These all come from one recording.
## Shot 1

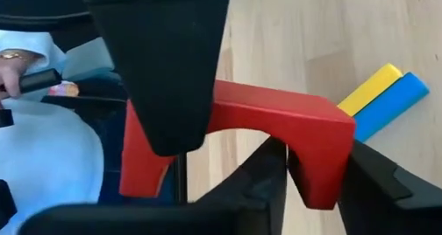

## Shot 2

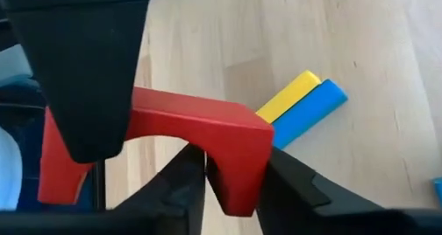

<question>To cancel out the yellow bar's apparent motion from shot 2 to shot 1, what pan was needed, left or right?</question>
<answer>Right</answer>
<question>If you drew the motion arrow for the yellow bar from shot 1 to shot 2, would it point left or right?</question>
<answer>Left</answer>
